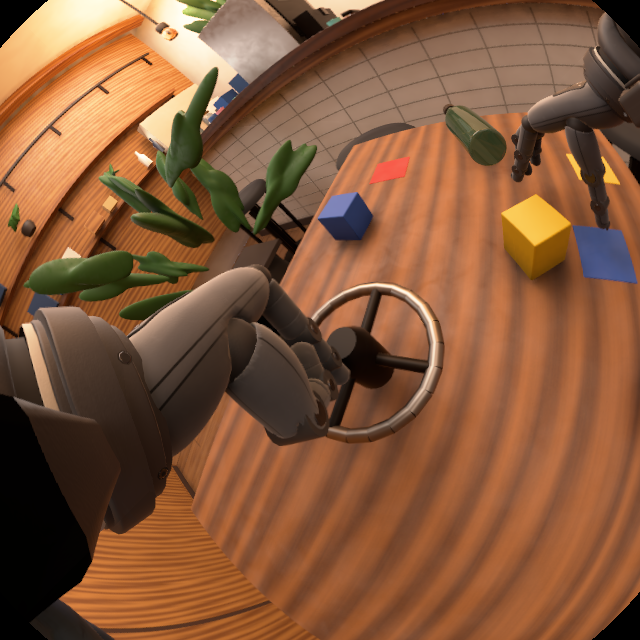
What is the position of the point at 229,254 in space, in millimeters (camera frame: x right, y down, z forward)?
(-1005, -727, 2626)

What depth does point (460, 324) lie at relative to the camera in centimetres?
22.5

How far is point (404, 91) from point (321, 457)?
54.62 inches

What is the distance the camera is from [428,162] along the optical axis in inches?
14.28

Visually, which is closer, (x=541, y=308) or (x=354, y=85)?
(x=541, y=308)

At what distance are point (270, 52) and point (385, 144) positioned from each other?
115.6 centimetres

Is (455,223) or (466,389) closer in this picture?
(466,389)

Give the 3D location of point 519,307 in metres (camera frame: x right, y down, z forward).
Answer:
(0.193, -0.012, 0.192)

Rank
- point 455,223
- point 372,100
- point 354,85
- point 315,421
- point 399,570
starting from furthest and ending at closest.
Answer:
point 372,100 → point 354,85 → point 455,223 → point 399,570 → point 315,421

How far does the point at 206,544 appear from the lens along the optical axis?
910 millimetres

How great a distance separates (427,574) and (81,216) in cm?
257.4

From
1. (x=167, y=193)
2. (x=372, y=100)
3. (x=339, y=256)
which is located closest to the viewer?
(x=339, y=256)

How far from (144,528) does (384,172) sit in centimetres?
175.7

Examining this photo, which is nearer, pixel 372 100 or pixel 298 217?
pixel 372 100

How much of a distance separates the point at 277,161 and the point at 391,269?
3.310 ft

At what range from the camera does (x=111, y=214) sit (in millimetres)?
1413

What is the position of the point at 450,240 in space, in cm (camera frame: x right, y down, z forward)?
(16.1, -9.8, 27.3)

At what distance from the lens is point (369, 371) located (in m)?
0.188

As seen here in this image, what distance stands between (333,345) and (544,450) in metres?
0.201

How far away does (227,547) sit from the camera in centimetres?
24.1

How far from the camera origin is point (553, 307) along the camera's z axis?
168 mm

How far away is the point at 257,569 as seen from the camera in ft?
0.667

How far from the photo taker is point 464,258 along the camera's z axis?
251mm
